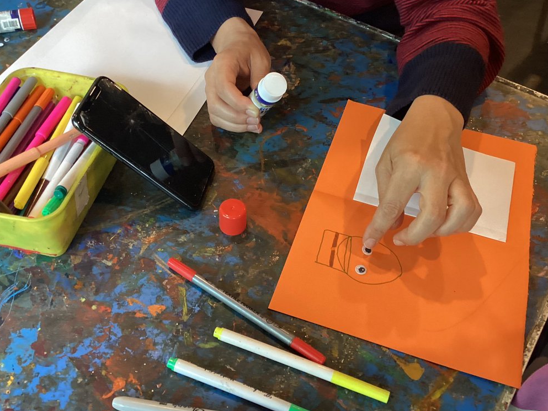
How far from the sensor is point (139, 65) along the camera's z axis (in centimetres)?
72

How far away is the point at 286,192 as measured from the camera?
0.61m

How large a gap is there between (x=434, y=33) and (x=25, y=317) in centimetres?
68

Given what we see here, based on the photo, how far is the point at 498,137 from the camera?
69cm

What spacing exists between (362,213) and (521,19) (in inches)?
70.6

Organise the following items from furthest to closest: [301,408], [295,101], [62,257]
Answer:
[295,101], [62,257], [301,408]

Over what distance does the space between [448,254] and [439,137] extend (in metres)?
0.15

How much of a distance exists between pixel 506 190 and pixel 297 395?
1.34 ft

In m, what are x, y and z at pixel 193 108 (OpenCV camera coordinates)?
(-0.12, -0.15, 0.68)

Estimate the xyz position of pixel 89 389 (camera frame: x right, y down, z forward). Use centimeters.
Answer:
(-19, 19, 45)

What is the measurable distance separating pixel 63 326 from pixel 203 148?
296 millimetres

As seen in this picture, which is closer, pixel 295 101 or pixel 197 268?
pixel 197 268

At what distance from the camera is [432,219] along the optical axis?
53 centimetres

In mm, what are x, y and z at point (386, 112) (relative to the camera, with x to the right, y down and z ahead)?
(170, -141, 689)

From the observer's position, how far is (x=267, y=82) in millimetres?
548

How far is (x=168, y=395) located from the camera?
45 cm

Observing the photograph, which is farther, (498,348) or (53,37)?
(53,37)

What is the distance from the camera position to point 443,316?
0.52m

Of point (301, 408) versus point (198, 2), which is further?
point (198, 2)

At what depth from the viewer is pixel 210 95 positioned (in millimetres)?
635

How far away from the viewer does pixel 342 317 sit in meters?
0.51

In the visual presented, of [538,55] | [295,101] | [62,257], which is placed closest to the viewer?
[62,257]

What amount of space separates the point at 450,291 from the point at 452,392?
115 mm
